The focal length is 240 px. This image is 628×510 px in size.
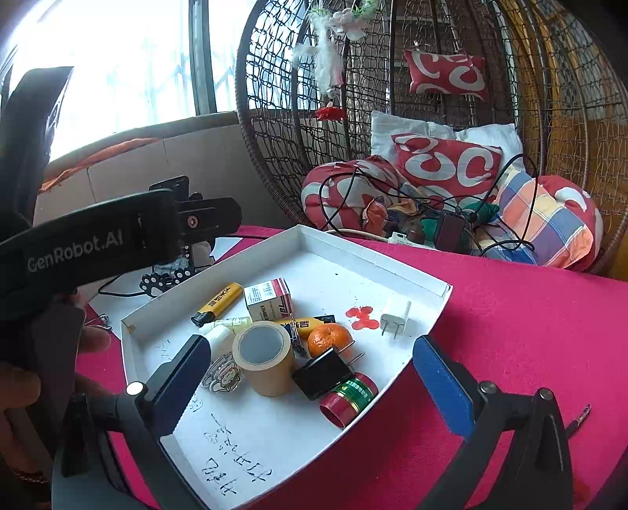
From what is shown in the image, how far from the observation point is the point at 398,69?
642 millimetres

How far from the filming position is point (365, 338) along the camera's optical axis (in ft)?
0.764

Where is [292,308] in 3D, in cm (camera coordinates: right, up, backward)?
(-2.2, -5.0, -27.9)

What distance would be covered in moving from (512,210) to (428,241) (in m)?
0.285

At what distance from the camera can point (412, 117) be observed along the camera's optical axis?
0.748 m

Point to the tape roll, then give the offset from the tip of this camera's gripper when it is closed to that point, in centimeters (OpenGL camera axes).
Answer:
(267, 357), offset (-3.6, -3.7, -5.2)

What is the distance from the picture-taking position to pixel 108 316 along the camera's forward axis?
11.22 inches

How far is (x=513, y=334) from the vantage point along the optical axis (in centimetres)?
19.3

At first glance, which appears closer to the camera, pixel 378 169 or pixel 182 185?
pixel 182 185

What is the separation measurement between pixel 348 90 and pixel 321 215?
0.577m

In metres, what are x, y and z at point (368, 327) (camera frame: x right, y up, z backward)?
(0.060, -0.065, -0.245)

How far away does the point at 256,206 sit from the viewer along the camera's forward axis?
2.472 feet

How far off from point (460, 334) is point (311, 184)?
382mm

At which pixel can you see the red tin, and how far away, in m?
[347,398], 0.156 m

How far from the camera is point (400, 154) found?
65.8cm

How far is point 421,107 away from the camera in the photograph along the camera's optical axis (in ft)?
2.363

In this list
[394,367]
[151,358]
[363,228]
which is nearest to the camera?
[394,367]

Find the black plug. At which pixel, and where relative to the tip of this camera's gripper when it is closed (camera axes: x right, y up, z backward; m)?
(322, 371), offset (0.007, -0.045, -0.044)

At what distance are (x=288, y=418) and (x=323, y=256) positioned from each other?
0.240m

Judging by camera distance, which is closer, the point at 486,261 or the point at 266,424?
the point at 266,424
